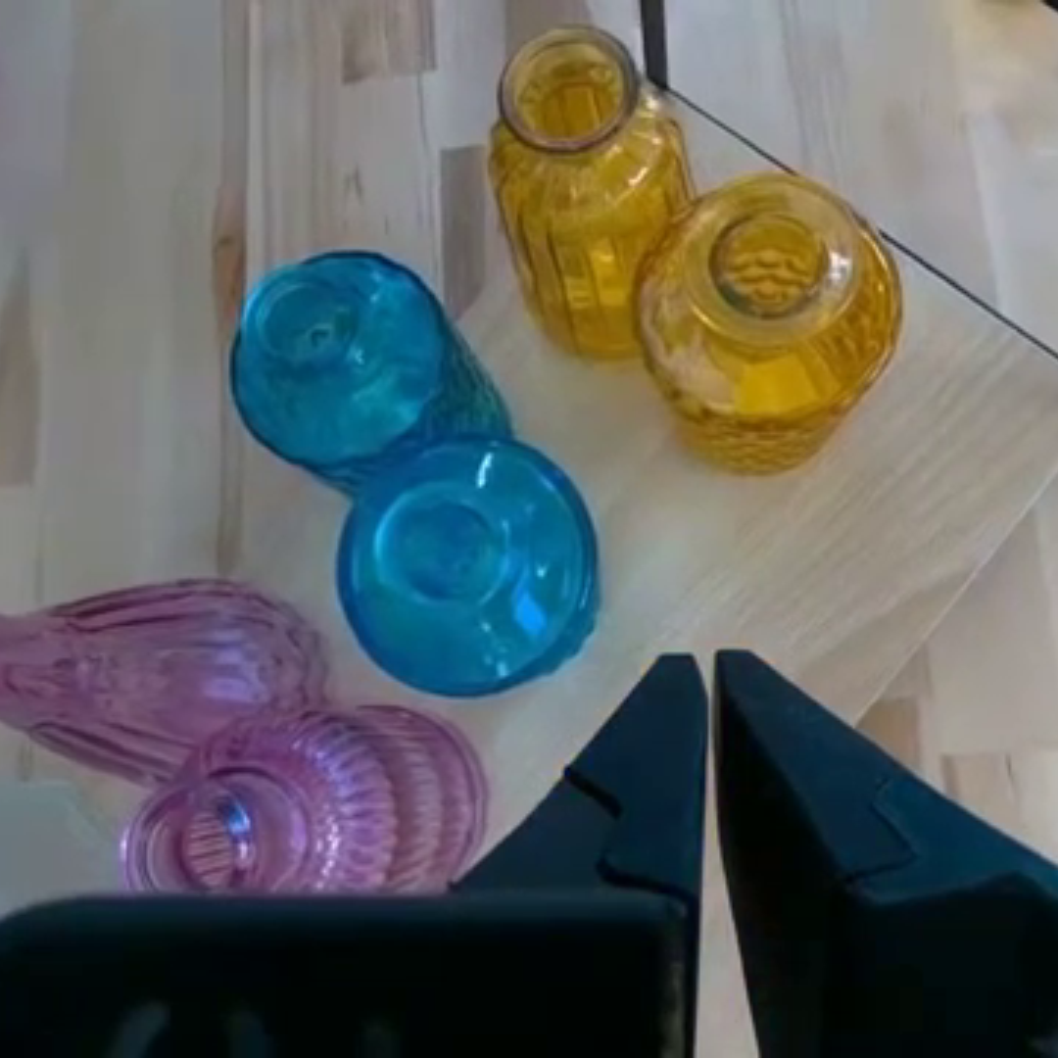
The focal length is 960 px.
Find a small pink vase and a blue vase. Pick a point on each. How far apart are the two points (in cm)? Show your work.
Small pink vase: at (330, 797), depth ≈ 22.9 cm
Blue vase: at (362, 383), depth ≈ 24.9 cm
Offset across the image ≈ 10.3 cm
Depth offset = 24.9 − 22.9 = 2.0 cm
Distance = √(offset across the image² + depth offset²) = √(10.3² + 2.0²) = 10.5 cm
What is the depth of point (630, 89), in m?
0.238
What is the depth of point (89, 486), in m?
0.401
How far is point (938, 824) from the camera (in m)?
0.066
